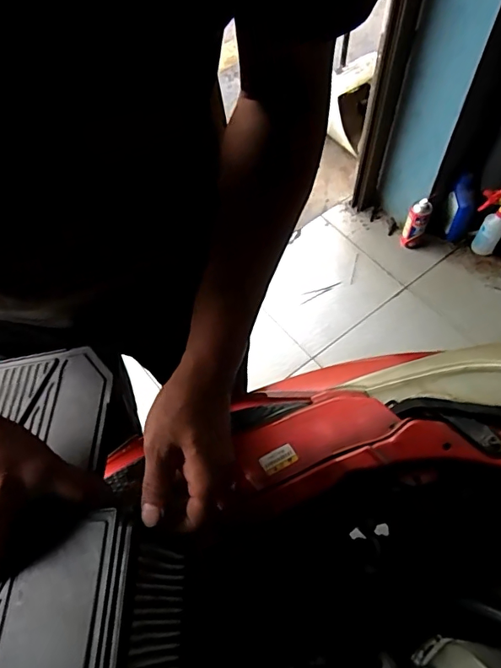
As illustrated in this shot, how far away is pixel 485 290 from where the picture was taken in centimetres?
146.7

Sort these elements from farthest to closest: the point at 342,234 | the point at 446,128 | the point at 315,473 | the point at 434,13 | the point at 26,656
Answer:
the point at 342,234, the point at 446,128, the point at 434,13, the point at 315,473, the point at 26,656

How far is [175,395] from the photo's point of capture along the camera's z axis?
1.238ft

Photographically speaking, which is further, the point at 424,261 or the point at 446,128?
the point at 424,261

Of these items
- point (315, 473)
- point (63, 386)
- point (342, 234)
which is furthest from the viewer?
point (342, 234)

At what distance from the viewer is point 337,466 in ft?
1.705

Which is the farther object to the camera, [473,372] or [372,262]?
[372,262]

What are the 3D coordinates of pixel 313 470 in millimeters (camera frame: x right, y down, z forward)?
(70, 152, 526)

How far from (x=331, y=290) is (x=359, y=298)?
95mm

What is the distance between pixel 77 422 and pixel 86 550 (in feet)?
0.373

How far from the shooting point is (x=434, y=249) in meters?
1.539

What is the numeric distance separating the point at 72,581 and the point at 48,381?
0.188 meters

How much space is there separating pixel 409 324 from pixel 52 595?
1.269 meters

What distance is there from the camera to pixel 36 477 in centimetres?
35.6

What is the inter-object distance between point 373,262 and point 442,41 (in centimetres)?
61.4

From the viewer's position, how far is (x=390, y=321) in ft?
4.790

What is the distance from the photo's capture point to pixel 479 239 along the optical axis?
1486mm

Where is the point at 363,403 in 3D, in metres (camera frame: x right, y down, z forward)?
(0.140, 0.087, 0.587)

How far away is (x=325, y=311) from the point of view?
4.983 ft

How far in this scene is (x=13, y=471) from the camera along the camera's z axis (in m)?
0.351

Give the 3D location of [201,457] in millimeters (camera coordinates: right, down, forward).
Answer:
(-37, 95, 366)

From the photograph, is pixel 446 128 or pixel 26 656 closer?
pixel 26 656

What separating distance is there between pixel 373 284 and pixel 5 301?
51.71 inches
